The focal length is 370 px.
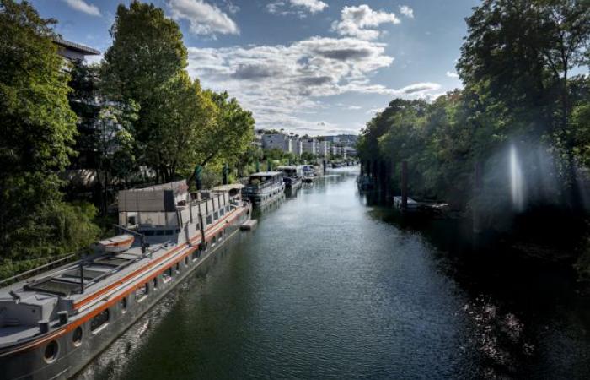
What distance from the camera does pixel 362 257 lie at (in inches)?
1404

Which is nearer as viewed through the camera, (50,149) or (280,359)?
(280,359)

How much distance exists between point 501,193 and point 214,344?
33.9 m

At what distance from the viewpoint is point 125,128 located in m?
38.7

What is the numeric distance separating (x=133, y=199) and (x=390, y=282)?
836 inches

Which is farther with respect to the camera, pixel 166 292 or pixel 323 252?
pixel 323 252

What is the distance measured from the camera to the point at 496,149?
3934 centimetres

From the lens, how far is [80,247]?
28.0 meters

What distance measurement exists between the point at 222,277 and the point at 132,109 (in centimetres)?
2129

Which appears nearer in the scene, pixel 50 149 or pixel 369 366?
pixel 369 366

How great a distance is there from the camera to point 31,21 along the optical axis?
2667cm

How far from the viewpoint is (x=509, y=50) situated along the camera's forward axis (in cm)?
3531

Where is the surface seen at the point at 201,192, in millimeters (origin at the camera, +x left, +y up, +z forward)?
(10799, -342, 42656)

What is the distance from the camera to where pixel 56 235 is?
2714cm

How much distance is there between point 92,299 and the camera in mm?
17969

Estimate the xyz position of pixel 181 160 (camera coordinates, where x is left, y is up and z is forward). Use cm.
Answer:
(1529, 404, 4962)

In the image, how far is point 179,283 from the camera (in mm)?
28406

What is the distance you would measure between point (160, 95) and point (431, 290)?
36431 millimetres

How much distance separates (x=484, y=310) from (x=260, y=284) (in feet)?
51.4

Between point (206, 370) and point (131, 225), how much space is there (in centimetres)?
1615

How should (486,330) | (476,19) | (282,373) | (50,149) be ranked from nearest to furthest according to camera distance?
1. (282,373)
2. (486,330)
3. (50,149)
4. (476,19)

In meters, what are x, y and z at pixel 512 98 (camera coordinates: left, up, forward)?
(-21.91, 9.20, 37.00)

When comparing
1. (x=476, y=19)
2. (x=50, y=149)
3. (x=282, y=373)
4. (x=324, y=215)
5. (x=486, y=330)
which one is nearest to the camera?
(x=282, y=373)
